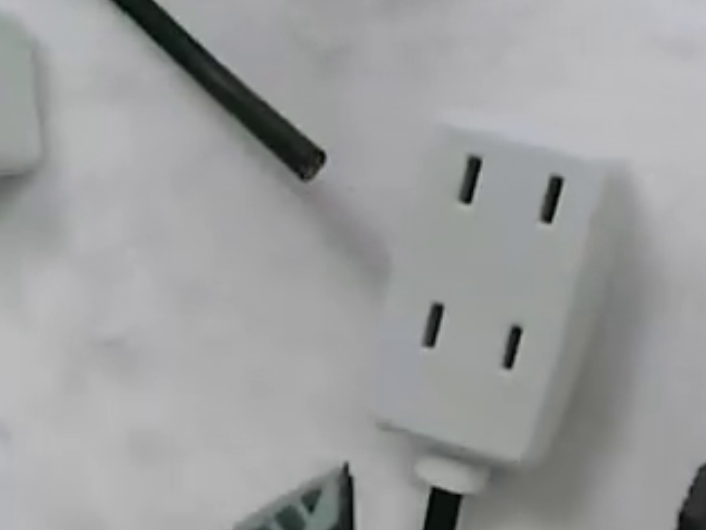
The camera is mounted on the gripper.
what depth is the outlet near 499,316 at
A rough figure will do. It's roughly 14 centimetres from the lens.
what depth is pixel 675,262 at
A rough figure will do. It's roughly 14 centimetres from the lens.
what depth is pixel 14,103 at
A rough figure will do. It's roughly 16 centimetres from the lens.
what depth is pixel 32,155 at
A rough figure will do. It's roughly 16 centimetres from the lens.
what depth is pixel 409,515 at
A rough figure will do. It's roughly 15 centimetres from the lens.
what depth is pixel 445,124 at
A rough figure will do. It's roughly 14 centimetres from the lens.
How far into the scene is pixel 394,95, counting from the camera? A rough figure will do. About 15 centimetres from the camera.
